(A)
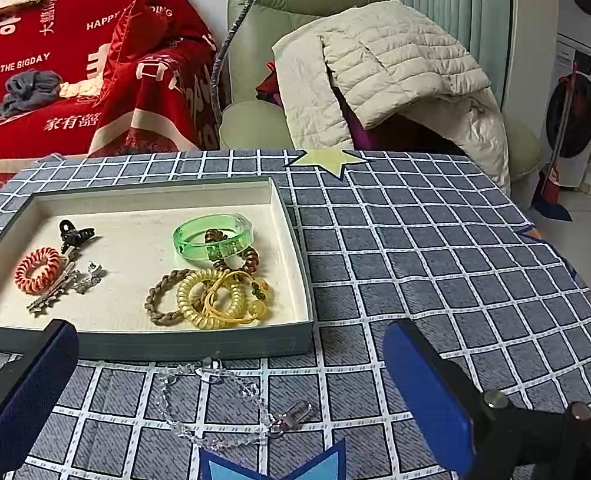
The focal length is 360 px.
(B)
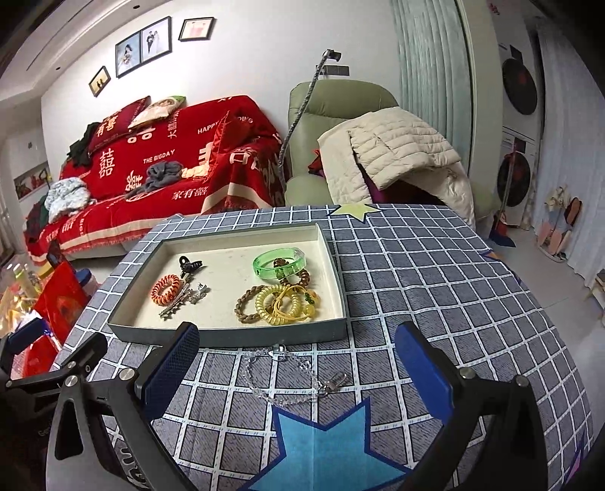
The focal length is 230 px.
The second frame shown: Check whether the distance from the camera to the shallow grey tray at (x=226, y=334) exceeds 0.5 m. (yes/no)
No.
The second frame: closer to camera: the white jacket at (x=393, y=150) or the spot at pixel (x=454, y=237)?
Of the white jacket at (x=393, y=150) and the spot at pixel (x=454, y=237), the one in front from the camera's view is the spot at pixel (x=454, y=237).
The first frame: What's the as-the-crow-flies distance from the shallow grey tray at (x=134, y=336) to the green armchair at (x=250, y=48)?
The shallow grey tray at (x=134, y=336) and the green armchair at (x=250, y=48) sit about 1.181 m from each other.
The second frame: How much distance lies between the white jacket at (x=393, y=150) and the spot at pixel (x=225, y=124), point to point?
Between the white jacket at (x=393, y=150) and the spot at pixel (x=225, y=124), the distance is 0.837 m.
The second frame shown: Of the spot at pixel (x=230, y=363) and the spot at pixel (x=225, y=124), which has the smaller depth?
In the comparison between the spot at pixel (x=230, y=363) and the spot at pixel (x=225, y=124), the closer to the camera is the spot at pixel (x=230, y=363).
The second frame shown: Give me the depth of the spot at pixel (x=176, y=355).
The z-distance from the camera to the spot at pixel (x=176, y=355) is 0.081 m.
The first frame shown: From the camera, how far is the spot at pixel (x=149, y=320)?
The distance between the lens and the spot at pixel (x=149, y=320) is 0.259 m.
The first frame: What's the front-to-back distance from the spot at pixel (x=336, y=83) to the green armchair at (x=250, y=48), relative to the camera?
The green armchair at (x=250, y=48) sits deeper in the scene than the spot at pixel (x=336, y=83), by 0.424 m.
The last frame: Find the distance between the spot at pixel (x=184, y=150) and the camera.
The distance between the camera and the spot at pixel (x=184, y=150) comes out to 1.420 m.
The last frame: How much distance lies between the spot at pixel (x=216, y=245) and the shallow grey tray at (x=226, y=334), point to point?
The straight-line distance between the spot at pixel (x=216, y=245) and the shallow grey tray at (x=226, y=334) is 0.217 m.
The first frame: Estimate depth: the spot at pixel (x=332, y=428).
The depth of the spot at pixel (x=332, y=428) is 0.206 m.
